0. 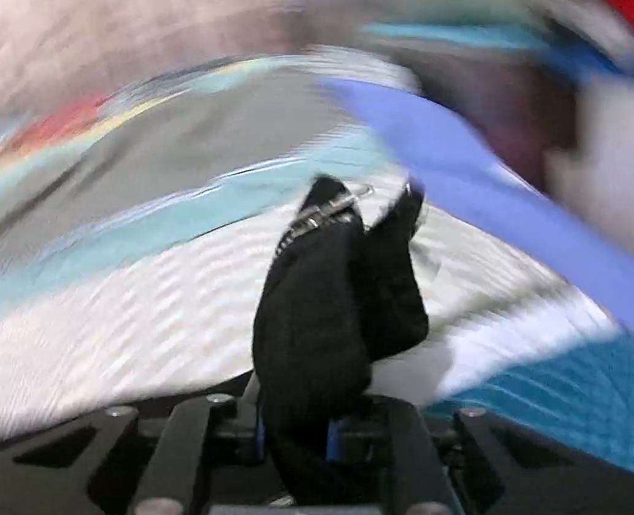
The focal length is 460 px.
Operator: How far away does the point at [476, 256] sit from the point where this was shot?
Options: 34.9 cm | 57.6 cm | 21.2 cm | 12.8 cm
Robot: 34.9 cm
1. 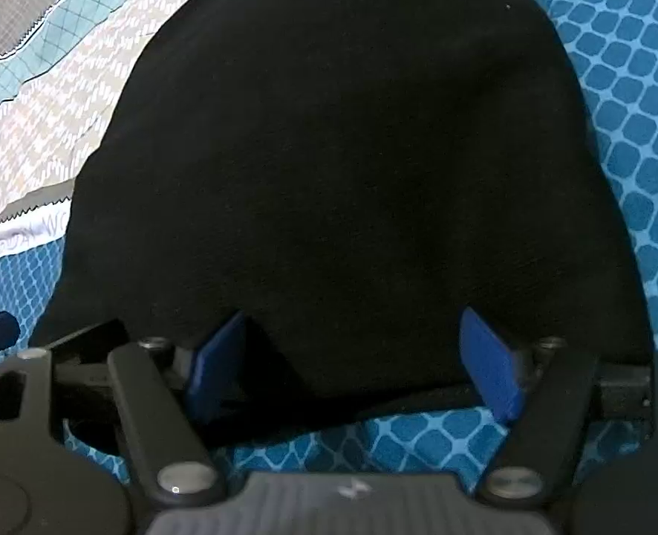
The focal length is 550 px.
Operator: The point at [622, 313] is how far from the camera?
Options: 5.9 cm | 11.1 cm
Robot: 11.1 cm
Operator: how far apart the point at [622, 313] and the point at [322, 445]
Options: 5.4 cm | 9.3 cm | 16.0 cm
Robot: 9.3 cm
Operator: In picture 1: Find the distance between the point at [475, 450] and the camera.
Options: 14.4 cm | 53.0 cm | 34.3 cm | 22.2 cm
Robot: 14.4 cm
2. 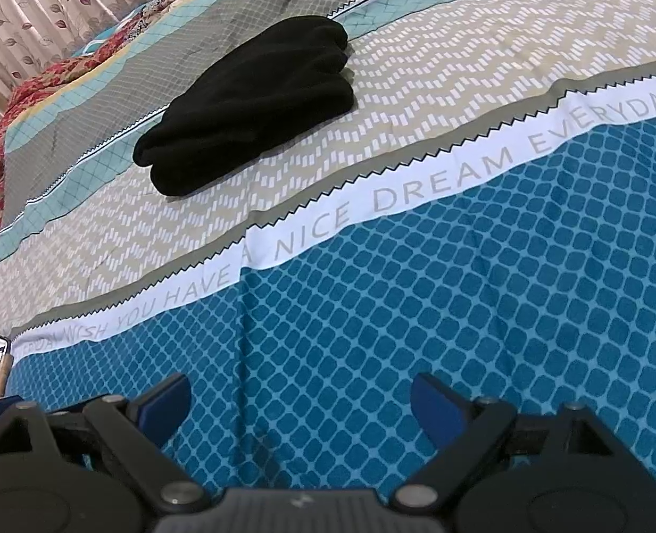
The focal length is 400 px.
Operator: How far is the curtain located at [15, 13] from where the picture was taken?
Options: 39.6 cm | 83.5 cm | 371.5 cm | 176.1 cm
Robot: 83.5 cm
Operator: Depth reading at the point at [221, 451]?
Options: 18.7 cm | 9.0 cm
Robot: 18.7 cm
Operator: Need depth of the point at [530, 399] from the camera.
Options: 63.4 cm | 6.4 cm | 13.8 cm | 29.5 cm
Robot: 13.8 cm
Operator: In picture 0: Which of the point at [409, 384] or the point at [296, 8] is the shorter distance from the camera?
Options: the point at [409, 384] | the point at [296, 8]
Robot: the point at [409, 384]
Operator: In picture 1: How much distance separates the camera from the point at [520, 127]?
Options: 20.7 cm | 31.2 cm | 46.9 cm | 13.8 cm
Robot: 13.8 cm
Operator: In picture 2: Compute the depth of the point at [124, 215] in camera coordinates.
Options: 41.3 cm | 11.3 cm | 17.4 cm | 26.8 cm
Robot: 41.3 cm
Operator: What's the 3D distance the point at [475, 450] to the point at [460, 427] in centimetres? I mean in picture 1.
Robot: 0.9 cm
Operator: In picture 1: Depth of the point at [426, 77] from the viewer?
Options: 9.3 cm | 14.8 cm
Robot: 14.8 cm
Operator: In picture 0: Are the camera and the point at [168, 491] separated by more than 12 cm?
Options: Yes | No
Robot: No
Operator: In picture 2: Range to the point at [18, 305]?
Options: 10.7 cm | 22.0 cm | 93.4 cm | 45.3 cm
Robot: 45.3 cm
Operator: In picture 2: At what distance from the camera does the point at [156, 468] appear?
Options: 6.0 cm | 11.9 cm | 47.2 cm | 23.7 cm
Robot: 6.0 cm
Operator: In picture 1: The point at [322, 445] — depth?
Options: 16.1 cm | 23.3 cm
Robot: 16.1 cm
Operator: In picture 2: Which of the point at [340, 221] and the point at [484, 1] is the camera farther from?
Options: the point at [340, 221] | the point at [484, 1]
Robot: the point at [484, 1]
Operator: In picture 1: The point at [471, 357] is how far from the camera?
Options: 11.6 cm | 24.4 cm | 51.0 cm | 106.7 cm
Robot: 11.6 cm
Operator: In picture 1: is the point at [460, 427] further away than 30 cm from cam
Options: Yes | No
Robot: No
